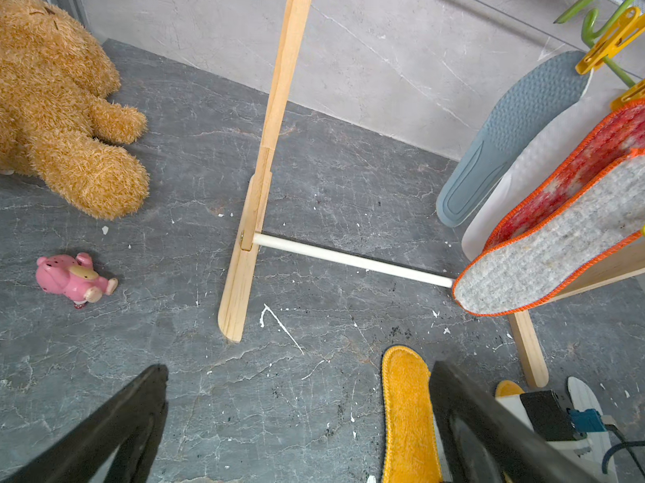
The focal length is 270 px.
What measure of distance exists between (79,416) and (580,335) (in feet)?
2.210

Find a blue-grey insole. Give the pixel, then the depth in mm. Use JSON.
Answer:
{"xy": [518, 133], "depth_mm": 354}

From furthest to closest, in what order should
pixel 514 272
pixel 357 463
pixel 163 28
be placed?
pixel 163 28
pixel 514 272
pixel 357 463

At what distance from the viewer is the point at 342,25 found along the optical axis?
0.428 meters

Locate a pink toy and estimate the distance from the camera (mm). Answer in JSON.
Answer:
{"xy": [71, 277], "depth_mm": 233}

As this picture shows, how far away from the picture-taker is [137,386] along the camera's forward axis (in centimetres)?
7.7

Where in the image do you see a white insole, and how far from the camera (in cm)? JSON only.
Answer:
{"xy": [530, 167], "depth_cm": 33.7}

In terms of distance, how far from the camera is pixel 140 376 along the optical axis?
80mm

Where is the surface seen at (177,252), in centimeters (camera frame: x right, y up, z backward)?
(-17.4, -1.2, -30.9)

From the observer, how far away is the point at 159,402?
0.088m

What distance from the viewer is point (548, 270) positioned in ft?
0.997

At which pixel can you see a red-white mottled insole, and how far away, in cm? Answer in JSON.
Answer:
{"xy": [601, 151], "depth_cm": 27.2}

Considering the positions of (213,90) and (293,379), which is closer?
(293,379)

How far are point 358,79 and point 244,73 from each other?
8.27 inches

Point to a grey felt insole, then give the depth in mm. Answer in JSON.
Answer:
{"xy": [568, 234], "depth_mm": 288}

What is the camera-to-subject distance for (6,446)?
0.197m

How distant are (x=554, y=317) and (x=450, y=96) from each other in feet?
1.307

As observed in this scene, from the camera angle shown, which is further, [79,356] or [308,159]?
[308,159]

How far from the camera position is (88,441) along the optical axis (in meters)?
0.059

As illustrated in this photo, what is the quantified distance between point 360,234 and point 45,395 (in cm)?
38.3

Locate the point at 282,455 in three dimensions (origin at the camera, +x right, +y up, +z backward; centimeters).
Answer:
(-3.9, -19.0, -26.2)

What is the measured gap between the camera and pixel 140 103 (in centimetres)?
38.7
